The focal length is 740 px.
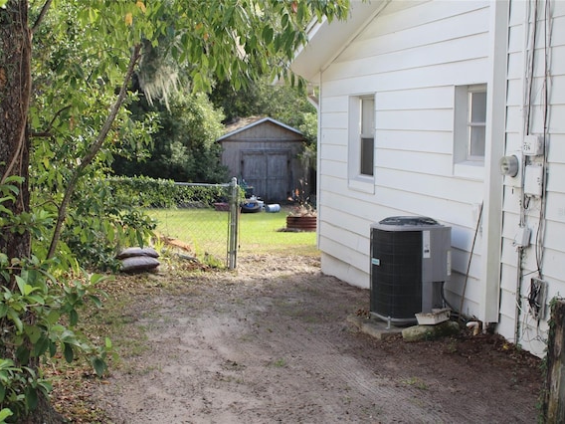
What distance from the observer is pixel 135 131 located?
234 inches

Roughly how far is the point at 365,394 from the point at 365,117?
19.0 feet

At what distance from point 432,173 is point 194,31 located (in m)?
3.95

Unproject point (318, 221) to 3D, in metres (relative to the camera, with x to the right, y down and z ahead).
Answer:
(0.61, 0.16, 12.35)

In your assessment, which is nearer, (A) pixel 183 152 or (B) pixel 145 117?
(B) pixel 145 117

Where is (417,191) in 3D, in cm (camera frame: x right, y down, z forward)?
(160, -24, 874)

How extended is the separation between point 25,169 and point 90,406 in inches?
78.1

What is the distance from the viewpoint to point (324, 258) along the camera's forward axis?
1225 cm

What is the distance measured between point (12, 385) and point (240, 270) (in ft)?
28.1

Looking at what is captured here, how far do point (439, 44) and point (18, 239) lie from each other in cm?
560

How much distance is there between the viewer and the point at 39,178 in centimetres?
543

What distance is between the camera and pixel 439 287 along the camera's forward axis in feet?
25.1

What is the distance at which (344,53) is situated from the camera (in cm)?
1112

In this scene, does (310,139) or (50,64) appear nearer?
(50,64)

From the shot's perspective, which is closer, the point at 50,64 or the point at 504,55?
the point at 50,64

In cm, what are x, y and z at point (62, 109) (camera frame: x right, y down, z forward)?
(-148, -68, 491)

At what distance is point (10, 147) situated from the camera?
4.14m

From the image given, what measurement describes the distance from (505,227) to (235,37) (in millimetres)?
3192

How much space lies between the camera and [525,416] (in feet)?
17.4

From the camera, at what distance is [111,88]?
6127 mm

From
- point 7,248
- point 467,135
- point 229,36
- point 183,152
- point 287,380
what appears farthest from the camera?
point 183,152

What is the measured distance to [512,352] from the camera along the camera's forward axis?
6.71 metres

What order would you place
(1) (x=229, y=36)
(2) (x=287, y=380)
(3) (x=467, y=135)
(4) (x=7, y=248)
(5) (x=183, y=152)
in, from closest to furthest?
(4) (x=7, y=248) < (1) (x=229, y=36) < (2) (x=287, y=380) < (3) (x=467, y=135) < (5) (x=183, y=152)
